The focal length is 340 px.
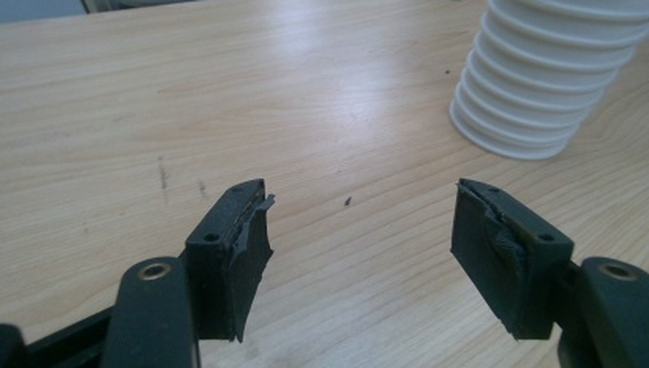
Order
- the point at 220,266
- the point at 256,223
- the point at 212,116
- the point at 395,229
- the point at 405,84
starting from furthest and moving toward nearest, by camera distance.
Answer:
the point at 405,84 > the point at 212,116 > the point at 395,229 > the point at 256,223 > the point at 220,266

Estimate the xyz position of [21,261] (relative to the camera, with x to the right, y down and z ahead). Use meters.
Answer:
(-0.150, 0.038, 0.167)

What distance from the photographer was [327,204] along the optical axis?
202 millimetres

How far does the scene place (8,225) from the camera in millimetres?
181

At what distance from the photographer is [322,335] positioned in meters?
0.151

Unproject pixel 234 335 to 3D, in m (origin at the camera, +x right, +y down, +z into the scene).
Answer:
(-0.020, 0.033, 0.075)

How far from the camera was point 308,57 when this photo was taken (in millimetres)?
318

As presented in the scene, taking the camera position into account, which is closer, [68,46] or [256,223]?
[256,223]

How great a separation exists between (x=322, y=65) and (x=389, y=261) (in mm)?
202

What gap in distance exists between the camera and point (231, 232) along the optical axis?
0.076 metres

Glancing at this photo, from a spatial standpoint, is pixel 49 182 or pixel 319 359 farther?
pixel 49 182

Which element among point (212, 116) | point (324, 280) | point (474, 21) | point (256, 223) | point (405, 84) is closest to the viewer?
point (256, 223)

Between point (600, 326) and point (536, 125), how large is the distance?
0.192m

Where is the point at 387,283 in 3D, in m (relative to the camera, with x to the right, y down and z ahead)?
(0.031, 0.049, 0.169)

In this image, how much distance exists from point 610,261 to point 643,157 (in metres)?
0.252

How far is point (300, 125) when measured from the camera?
25.0 cm

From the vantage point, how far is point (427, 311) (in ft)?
0.526

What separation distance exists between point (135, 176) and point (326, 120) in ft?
0.437

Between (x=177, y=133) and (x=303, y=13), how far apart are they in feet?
0.770

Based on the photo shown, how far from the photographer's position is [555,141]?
8.82 inches

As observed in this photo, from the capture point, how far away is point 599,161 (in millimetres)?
238

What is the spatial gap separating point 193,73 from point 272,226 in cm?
17.8

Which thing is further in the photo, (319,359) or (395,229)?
(395,229)
